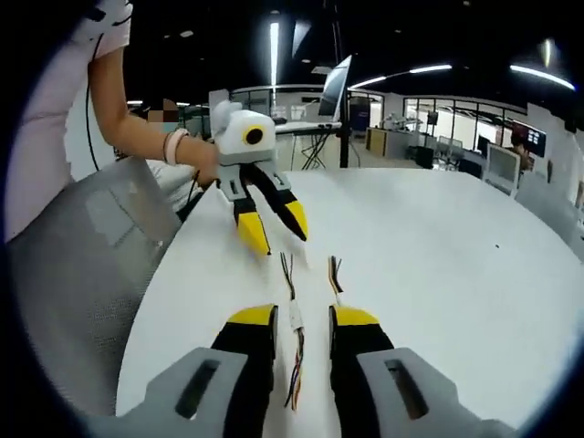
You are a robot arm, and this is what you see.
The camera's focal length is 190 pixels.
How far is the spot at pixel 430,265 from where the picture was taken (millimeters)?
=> 217 mm.
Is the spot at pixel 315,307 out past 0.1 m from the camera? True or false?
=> True.
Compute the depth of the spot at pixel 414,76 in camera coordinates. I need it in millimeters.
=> 3128 mm.
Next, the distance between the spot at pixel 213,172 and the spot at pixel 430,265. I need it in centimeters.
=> 32.9 cm.
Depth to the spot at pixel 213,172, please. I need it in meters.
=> 0.248 m.
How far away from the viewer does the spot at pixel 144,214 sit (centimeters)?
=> 25.1 cm.
